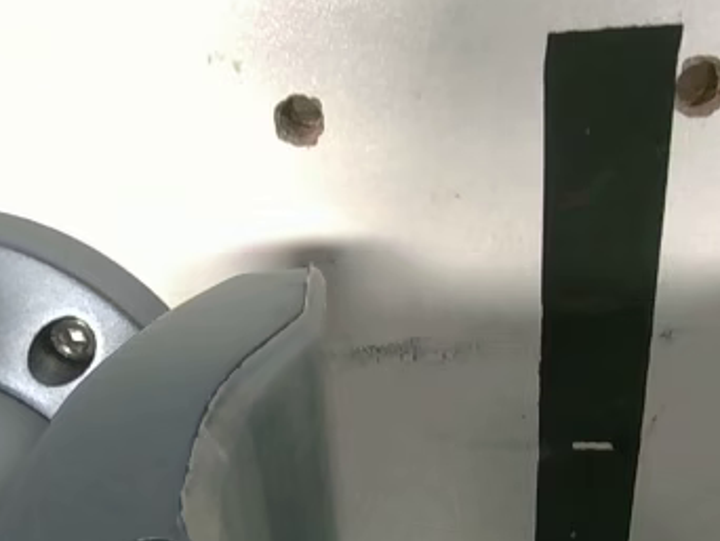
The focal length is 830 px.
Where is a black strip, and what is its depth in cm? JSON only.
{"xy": [607, 78], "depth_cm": 12.9}
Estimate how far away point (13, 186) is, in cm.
15.5
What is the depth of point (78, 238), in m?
0.159
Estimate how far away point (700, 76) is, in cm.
12.7
